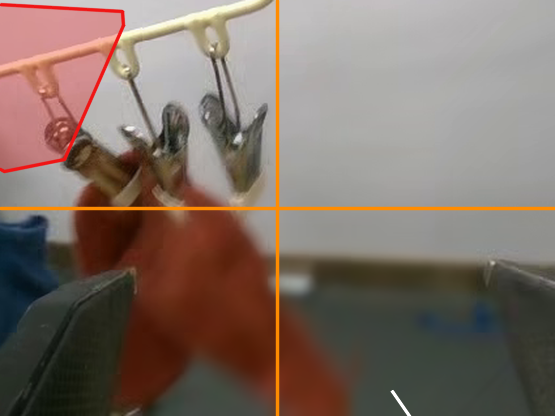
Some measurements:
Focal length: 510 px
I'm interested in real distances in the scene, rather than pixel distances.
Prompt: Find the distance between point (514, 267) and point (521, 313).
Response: Approx. 0.011 m

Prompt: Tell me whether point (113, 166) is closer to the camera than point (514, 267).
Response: No

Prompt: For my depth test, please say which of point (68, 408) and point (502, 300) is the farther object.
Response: Point (502, 300)

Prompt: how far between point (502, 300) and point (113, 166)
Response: Approx. 0.179 m

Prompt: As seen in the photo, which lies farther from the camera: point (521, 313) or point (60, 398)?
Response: Point (521, 313)

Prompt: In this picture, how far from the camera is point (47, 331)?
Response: Approx. 0.070 m

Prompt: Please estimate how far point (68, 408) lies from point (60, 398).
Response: Approx. 0.003 m

